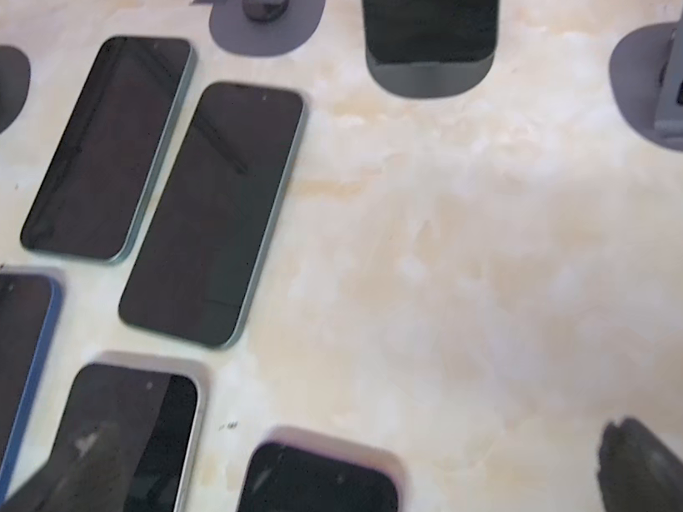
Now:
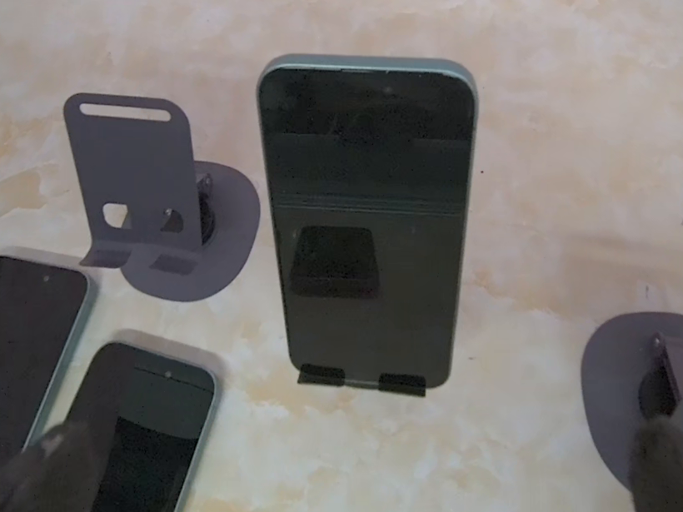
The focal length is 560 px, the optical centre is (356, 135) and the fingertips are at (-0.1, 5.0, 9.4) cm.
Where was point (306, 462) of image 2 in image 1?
[382, 150]
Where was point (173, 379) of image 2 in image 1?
[269, 101]
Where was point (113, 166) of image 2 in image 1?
out of view
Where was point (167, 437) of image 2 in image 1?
[268, 138]
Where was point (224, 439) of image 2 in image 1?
[314, 141]
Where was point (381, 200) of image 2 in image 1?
out of view
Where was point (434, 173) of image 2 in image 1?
out of view
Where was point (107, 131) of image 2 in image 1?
out of view
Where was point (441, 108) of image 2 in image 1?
out of view
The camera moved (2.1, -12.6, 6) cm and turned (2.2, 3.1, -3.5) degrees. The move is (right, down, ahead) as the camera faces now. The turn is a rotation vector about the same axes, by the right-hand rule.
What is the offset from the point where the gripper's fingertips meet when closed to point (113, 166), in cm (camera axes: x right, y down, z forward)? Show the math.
Same point in image 1: out of view, so can't triangulate
Depth by eye ≈ 26.3 cm
Right of the camera = (x - centre x) · depth / focal length = (113 - 356) · 26.3 / 560 = -11.4 cm
Down from the camera = (y - centre y) · depth / focal length = (166 - 135) · 26.3 / 560 = 1.5 cm
From the fingertips = (right, down, depth) - fingertips = (-11.4, 1.5, 26.3) - (-0.1, 5.0, 9.4) = (-11.3, -3.5, 16.9) cm
Between the fingers? no
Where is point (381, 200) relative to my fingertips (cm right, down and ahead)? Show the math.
Same point in image 1: out of view, so can't triangulate
Depth by eye ≈ 19.5 cm
Right of the camera ≈ 0.9 cm
Down from the camera ≈ 2.1 cm
From the fingertips = (right, down, depth) - fingertips = (0.9, 2.1, 19.5) - (-0.1, 5.0, 9.4) = (1.0, -2.9, 10.1) cm
Between the fingers? no
